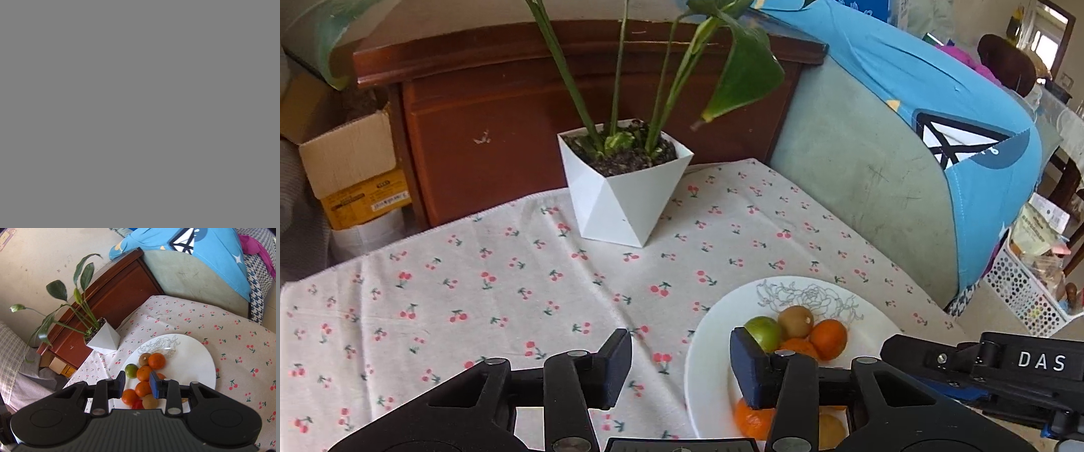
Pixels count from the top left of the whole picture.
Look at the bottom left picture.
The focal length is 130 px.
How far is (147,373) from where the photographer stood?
0.743 feet

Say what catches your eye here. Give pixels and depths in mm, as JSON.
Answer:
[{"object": "white plate", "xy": [198, 359], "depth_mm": 195}, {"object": "green lime", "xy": [131, 370], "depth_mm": 247}, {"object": "brown fruit", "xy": [144, 359], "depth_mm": 252}]

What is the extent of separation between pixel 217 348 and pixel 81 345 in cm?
40.4

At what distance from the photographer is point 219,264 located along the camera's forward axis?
172mm

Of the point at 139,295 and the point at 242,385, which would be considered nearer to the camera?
the point at 242,385

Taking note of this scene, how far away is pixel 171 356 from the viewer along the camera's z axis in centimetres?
24.1

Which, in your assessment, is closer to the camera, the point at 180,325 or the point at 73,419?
the point at 73,419

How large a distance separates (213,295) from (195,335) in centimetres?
13.1

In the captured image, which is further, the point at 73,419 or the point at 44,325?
the point at 44,325

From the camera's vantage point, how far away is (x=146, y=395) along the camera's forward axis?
201 mm

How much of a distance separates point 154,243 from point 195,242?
5.21 inches

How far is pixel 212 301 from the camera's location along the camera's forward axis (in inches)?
11.10

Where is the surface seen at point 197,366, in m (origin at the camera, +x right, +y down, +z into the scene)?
(0.100, 0.037, 0.192)

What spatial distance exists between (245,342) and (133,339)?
0.280 m

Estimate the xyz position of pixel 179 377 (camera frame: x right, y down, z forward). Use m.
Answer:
(0.074, 0.057, 0.206)

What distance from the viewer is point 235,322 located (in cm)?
18.5

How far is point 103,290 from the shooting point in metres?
0.367

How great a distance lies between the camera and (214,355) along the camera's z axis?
0.620 feet
